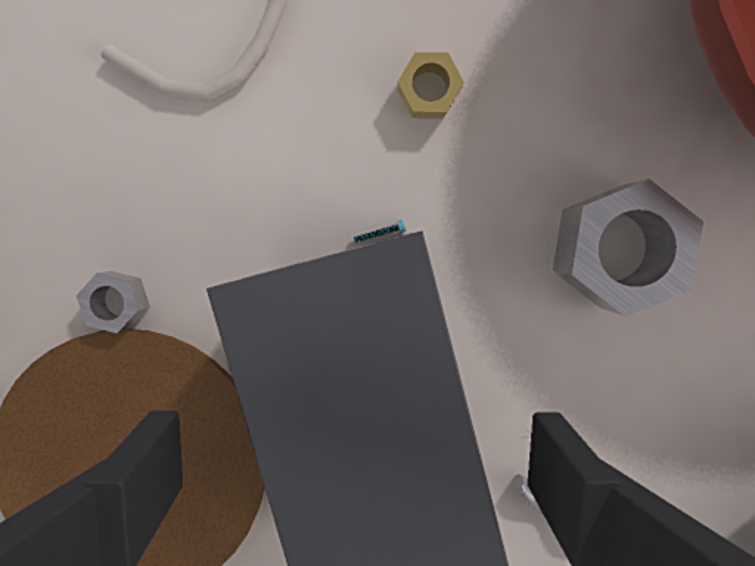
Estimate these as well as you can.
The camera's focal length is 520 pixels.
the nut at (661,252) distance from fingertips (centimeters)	12.0
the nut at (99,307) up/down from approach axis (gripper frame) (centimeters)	2.9 up
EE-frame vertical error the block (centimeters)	2.1 up
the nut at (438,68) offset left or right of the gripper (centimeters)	2.8 to the right
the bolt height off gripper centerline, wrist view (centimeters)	5.5 up
